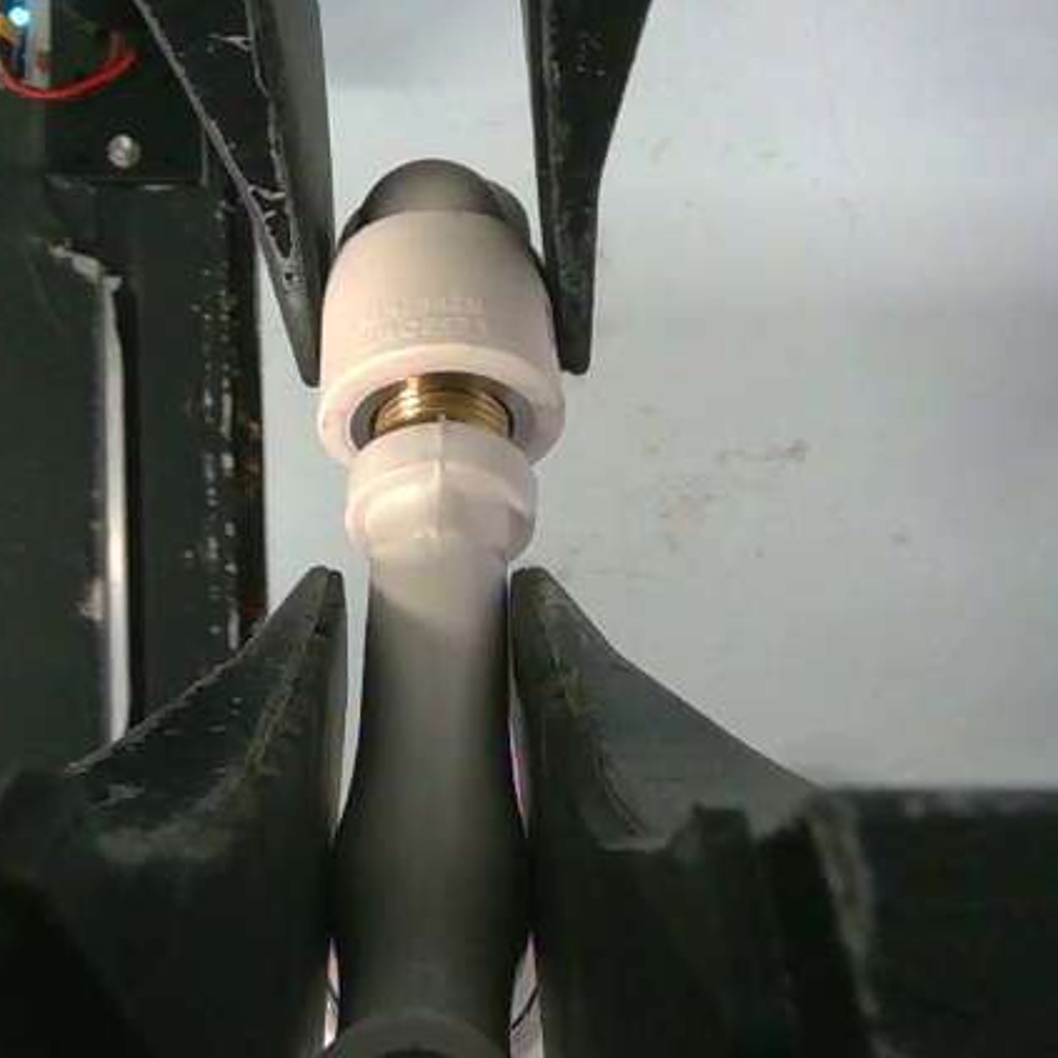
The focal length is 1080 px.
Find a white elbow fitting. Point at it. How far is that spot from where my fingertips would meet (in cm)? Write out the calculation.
Where the fingertips would meet: pixel (428, 589), depth ~ 14.9 cm
White elbow fitting: pixel (436, 301), depth ~ 15.5 cm
Ahead = object depth - fingertip depth = 15.5 - 14.9 = 0.6 cm
Right of the fingertips ~ 0.1 cm
Down from the fingertips ~ -4.1 cm
Straight-line distance = sqrt(ahead**2 + right**2 + down**2) = sqrt(0.6**2 + 0.1**2 + (-4.1)**2) = 4.1 cm
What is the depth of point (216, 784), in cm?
7.8
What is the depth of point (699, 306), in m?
0.55
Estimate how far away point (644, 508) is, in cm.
53.4
